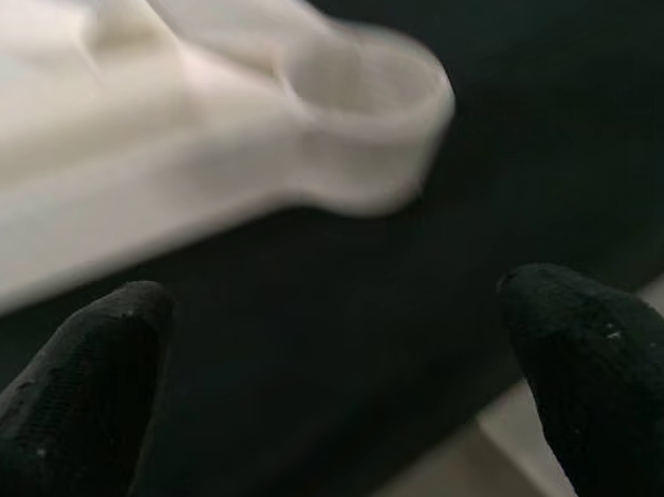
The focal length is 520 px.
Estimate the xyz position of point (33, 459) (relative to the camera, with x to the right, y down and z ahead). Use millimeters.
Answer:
(-33, 23, 56)

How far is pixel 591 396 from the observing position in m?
0.072

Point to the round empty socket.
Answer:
(366, 81)

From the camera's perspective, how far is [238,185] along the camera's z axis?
8.13 inches

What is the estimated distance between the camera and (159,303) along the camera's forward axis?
93 mm

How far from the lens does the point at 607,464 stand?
0.230ft

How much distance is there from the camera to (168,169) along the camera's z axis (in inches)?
7.39

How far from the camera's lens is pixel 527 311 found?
0.294 feet

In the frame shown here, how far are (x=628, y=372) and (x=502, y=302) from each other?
34mm

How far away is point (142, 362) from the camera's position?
8.1 centimetres

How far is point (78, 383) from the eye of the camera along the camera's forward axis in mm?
65

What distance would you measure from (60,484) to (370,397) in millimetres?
138

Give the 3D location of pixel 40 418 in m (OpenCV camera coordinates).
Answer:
(-0.034, 0.020, 0.059)

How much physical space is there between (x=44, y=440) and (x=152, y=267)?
143mm
